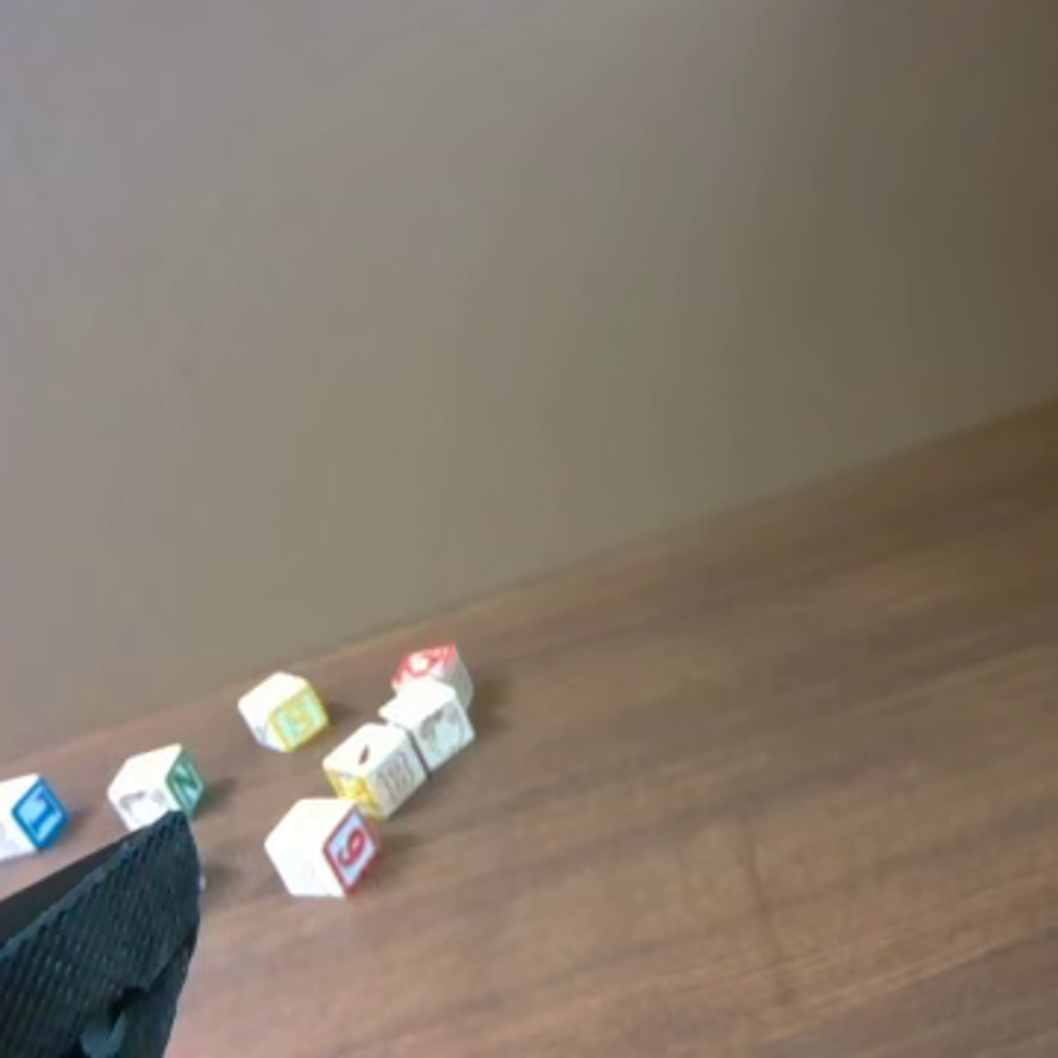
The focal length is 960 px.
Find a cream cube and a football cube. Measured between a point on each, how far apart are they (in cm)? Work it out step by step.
Cream cube: pixel (324, 847), depth ~ 39.7 cm
Football cube: pixel (10, 824), depth ~ 49.8 cm
Gap across the image ~ 20.3 cm
Depth gap = 49.8 - 39.7 = 10.1 cm
Straight-line distance = sqrt(gap across the image**2 + depth gap**2) = sqrt(20.3**2 + 10.1**2) = 22.7 cm
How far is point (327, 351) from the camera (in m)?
0.569
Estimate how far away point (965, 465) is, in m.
0.616
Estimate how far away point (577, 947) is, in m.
0.344
